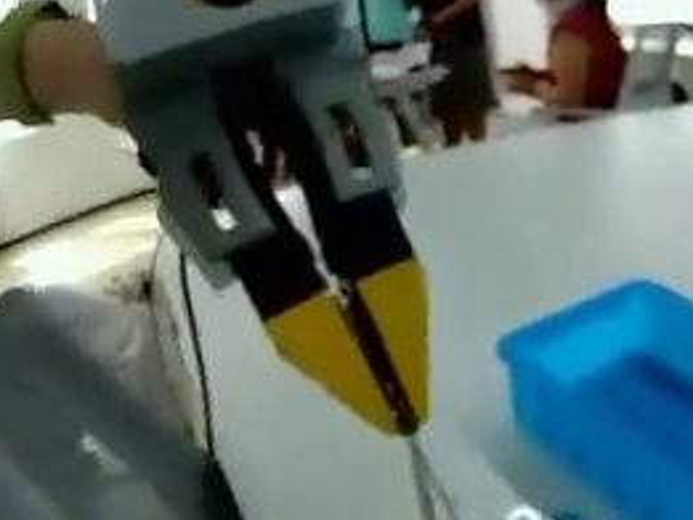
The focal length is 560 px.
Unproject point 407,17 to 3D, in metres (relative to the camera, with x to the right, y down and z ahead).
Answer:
(0.202, -0.941, 2.034)

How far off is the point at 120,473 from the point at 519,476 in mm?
207

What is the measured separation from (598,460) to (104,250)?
3280 millimetres

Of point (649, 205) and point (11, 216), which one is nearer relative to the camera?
point (649, 205)

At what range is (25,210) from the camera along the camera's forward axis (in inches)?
147.94

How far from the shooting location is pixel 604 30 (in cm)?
163.4

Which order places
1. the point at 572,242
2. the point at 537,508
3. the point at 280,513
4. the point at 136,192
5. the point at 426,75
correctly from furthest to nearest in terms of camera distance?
the point at 136,192, the point at 426,75, the point at 572,242, the point at 280,513, the point at 537,508

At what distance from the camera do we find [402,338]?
0.16 m

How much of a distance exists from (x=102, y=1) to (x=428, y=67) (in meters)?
2.40

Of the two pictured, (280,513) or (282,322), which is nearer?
(282,322)

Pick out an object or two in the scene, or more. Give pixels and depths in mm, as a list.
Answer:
- blue container (683, 412): 274 mm

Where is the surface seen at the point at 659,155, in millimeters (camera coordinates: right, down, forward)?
(467, -168, 750)

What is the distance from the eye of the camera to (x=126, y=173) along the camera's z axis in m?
3.95

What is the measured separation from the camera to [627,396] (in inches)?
11.80

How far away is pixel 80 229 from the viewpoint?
12.108ft

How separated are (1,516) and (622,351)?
1.191ft

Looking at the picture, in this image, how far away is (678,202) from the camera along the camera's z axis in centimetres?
57.1

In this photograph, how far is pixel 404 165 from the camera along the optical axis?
0.86 m
